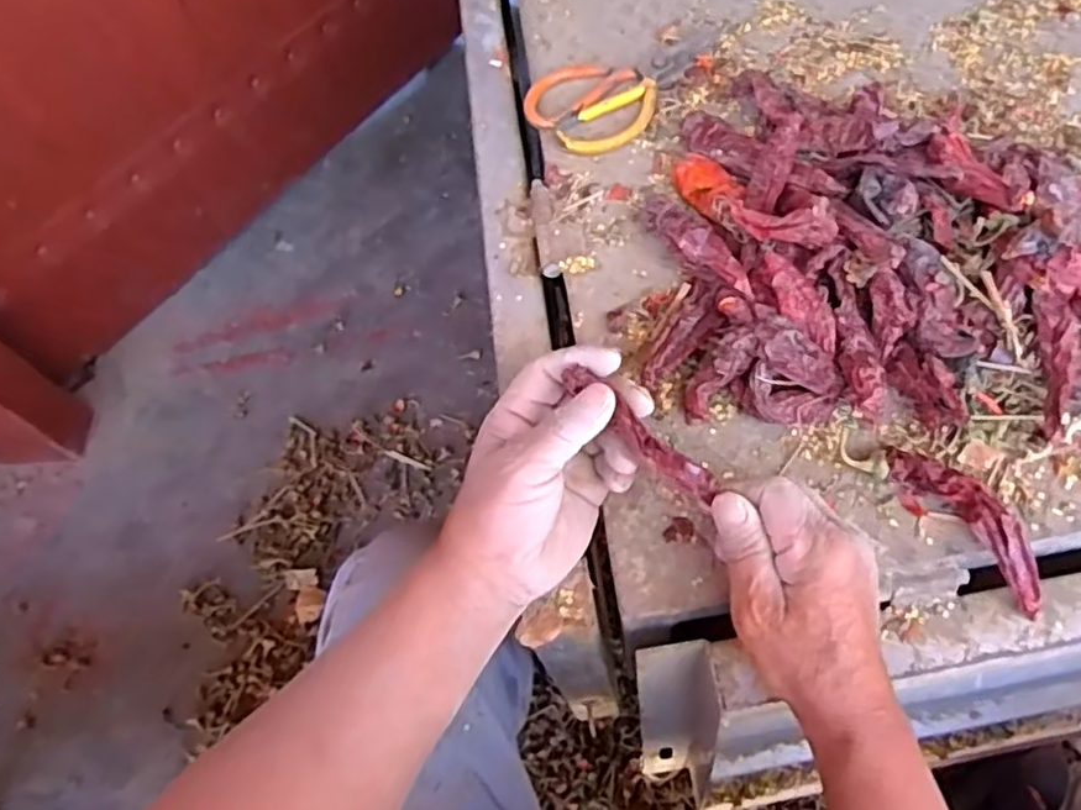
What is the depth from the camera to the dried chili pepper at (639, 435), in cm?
39.5
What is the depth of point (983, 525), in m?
0.418
